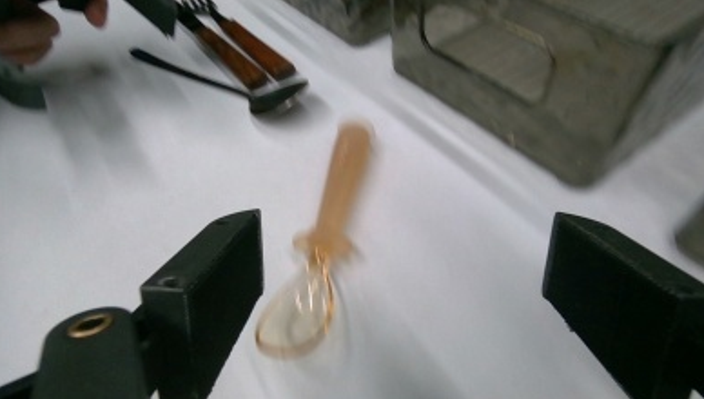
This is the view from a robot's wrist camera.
**Hey, which is nearer the camera, pixel [273, 8] or pixel [454, 107]? Tell me briefly.**
Pixel [454, 107], I think.

**How far away from the viewer does pixel [443, 379] sit? Answer in a sentence.**
It's 14.1 cm away.

**Estimate the real-world distance between the amber spoon seen at [331, 222] and pixel [454, 107]. Tell me briefly.**
Estimated: 10.6 cm.

